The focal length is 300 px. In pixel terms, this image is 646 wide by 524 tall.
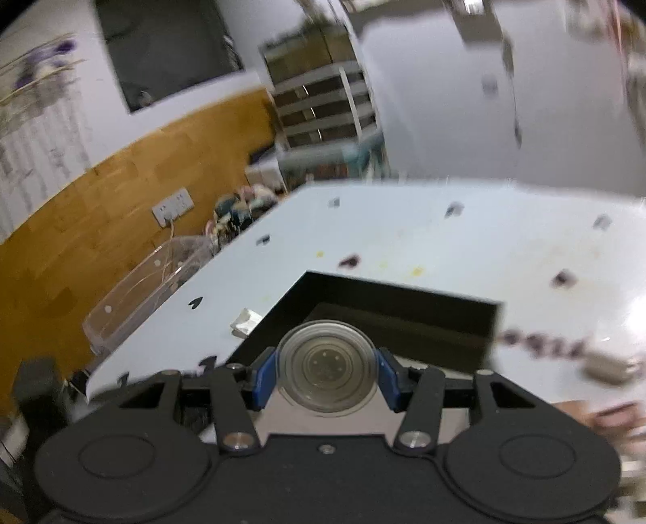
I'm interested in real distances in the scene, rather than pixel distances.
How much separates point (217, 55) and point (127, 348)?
1.38 m

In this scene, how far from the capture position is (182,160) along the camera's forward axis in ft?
3.32

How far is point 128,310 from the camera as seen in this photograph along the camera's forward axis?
2.300 feet

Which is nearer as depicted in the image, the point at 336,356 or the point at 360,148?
the point at 336,356

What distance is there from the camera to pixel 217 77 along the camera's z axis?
1103 millimetres

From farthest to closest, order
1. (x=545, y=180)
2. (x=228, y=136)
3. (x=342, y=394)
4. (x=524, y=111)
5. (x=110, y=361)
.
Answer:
(x=228, y=136) > (x=545, y=180) > (x=524, y=111) > (x=110, y=361) > (x=342, y=394)

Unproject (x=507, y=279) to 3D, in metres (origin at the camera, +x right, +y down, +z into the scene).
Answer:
(0.206, 0.000, 0.305)

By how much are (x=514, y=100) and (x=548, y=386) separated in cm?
97.6

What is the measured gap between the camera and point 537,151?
2.596 feet

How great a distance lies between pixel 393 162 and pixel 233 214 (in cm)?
68.1

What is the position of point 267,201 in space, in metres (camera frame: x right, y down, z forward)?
(-0.235, -0.296, 1.092)

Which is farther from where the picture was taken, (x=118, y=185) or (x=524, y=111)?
(x=118, y=185)

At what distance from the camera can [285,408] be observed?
0.871ft

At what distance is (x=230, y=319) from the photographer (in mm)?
404

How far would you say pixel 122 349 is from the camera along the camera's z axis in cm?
42.8

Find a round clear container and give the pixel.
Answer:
(328,363)

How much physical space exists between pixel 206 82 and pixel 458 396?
148.7cm

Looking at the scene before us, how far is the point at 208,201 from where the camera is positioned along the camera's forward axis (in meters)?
1.14
